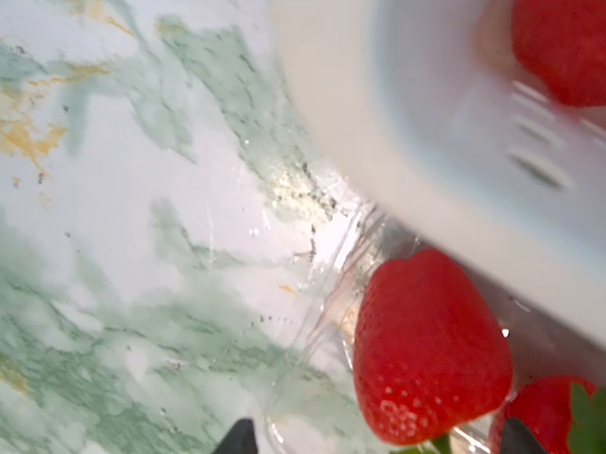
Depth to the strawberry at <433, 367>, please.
Roughly 4.3 inches.
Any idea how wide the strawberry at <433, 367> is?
Approximately 1.5 inches.
